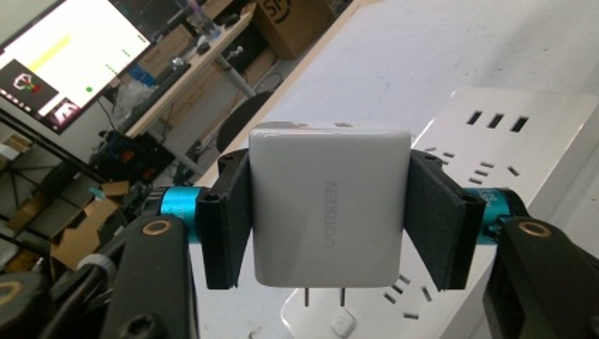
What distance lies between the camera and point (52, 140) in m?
2.477

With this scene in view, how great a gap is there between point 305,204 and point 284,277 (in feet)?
0.079

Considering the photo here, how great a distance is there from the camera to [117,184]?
2415 mm

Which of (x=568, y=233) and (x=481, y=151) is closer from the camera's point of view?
(x=568, y=233)

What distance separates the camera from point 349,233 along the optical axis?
8.3 cm

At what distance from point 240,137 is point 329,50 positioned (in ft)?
0.671

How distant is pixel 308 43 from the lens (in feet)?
8.535

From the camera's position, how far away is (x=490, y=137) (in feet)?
0.626

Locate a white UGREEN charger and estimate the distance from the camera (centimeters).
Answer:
[328,175], 7.9 centimeters

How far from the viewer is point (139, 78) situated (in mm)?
1639

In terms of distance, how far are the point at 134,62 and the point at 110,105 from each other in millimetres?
259

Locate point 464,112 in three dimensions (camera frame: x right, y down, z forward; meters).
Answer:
(0.116, -0.041, 0.216)

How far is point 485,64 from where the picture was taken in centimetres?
27.7

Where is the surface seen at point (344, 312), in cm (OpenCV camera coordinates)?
(2.5, 8.2, 17.4)

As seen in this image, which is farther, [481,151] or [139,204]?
[139,204]

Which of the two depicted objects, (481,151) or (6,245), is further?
(6,245)

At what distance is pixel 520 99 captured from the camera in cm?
19.5

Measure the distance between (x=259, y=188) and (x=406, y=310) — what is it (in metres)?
0.120

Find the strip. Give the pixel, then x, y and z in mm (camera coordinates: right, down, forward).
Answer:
(509, 141), at (125, -17, 182)
